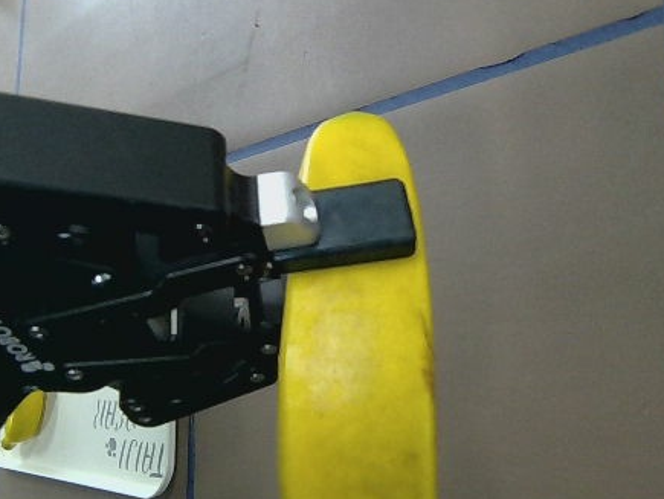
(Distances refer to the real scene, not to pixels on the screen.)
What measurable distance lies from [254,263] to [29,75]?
84.8 cm

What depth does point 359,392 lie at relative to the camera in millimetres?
190

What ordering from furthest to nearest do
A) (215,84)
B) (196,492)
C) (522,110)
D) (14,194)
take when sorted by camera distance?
1. (215,84)
2. (196,492)
3. (522,110)
4. (14,194)

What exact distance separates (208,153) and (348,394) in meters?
0.07

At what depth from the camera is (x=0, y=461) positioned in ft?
2.71

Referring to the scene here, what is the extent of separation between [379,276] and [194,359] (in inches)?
2.75

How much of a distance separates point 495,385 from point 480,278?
0.07 metres

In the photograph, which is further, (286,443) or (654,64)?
(654,64)

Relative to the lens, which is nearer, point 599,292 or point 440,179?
point 599,292

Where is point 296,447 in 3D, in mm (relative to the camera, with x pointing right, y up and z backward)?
(-9, -53, -188)

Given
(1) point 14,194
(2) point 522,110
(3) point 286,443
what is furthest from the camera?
(2) point 522,110

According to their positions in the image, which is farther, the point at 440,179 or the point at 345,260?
the point at 440,179

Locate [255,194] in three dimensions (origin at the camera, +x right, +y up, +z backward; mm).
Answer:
(-21, 15, -195)

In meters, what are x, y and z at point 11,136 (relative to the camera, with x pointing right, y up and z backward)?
(-0.080, 0.028, -0.172)

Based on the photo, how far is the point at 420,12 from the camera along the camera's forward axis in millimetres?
494

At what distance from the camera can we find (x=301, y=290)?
203 millimetres

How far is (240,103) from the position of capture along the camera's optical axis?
0.61 metres

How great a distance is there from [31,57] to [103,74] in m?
0.21

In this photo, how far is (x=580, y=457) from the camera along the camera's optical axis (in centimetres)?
38.1

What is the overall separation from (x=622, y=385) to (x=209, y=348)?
0.24 meters

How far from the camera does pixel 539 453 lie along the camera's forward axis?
39.7 centimetres

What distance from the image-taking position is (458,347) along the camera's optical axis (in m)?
0.44

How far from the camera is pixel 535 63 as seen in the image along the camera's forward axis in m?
0.43
